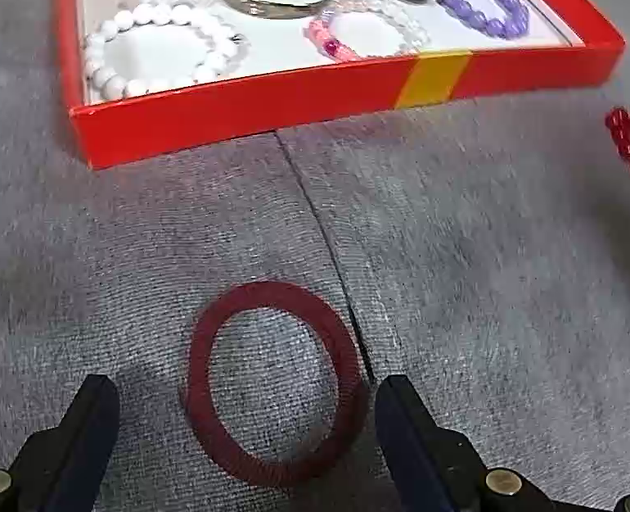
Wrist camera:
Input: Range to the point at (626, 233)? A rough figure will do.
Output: Measured from the camera, the point at (626, 233) is 0.18 meters away.
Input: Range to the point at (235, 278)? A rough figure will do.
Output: Measured from the camera, the point at (235, 278) is 0.14 meters away.
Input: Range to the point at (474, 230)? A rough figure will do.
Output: Measured from the camera, the point at (474, 230) is 0.17 meters away.
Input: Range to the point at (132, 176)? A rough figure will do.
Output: Measured from the camera, the point at (132, 176) is 0.16 meters away.
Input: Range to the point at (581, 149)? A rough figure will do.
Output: Measured from the camera, the point at (581, 149) is 0.20 meters away.
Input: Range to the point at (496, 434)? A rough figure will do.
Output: Measured from the camera, the point at (496, 434) is 0.13 meters away.
